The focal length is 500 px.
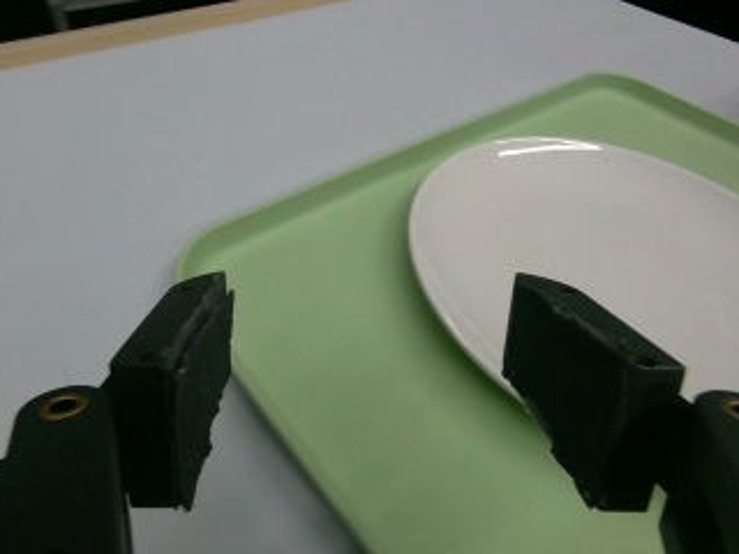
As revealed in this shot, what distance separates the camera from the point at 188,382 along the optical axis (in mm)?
70

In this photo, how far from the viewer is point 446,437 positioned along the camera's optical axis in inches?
7.40

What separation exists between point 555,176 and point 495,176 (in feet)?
0.126

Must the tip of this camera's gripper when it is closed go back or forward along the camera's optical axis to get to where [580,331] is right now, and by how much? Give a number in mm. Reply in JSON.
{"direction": "back", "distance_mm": 32}

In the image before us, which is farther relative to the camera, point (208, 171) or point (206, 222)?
point (208, 171)

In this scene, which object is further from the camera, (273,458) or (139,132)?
(139,132)

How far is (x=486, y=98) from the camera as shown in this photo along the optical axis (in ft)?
1.257

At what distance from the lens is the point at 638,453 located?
75mm

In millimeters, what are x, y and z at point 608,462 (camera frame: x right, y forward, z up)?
(34, 75, -27)

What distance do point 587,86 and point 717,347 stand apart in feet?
0.771

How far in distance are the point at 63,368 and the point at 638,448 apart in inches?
7.63

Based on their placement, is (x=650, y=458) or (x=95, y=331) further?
(x=95, y=331)

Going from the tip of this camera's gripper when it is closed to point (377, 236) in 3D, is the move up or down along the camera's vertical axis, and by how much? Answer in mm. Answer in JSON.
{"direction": "up", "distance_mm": 28}

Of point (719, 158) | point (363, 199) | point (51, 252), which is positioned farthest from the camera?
point (719, 158)

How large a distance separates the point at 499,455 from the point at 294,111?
0.249 m

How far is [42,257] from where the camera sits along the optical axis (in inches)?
8.65

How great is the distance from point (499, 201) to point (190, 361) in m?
0.244

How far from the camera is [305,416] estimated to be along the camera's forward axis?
0.602ft

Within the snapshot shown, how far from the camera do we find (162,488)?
0.069 m

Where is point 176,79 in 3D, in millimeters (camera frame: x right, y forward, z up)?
(-135, 339, 138)

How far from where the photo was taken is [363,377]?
19.9 centimetres

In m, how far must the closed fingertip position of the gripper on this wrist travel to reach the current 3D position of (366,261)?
0.129

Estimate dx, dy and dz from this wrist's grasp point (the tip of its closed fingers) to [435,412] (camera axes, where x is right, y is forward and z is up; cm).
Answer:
(2.5, 8.1, -4.4)

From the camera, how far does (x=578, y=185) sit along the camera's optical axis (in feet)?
0.989

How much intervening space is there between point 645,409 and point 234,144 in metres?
0.275

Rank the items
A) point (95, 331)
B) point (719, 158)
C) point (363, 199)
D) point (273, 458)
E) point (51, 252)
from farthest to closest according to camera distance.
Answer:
1. point (719, 158)
2. point (363, 199)
3. point (51, 252)
4. point (95, 331)
5. point (273, 458)

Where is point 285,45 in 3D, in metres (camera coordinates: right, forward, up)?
(-0.068, 0.394, 0.185)
